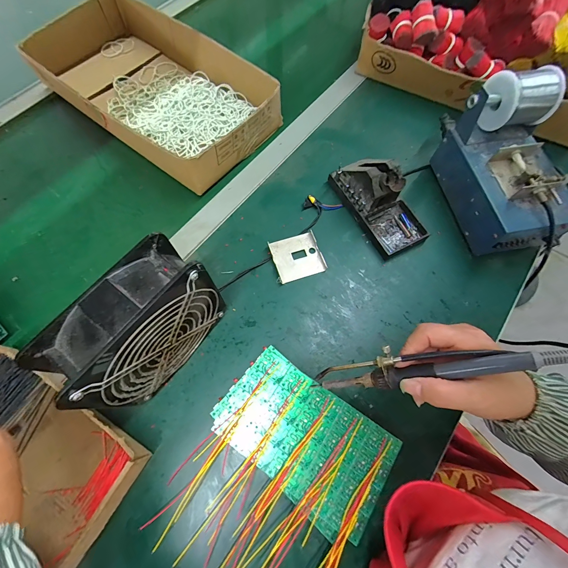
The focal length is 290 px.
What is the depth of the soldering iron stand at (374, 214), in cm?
41.1
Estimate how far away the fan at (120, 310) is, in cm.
29.6
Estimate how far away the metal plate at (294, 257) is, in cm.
40.8
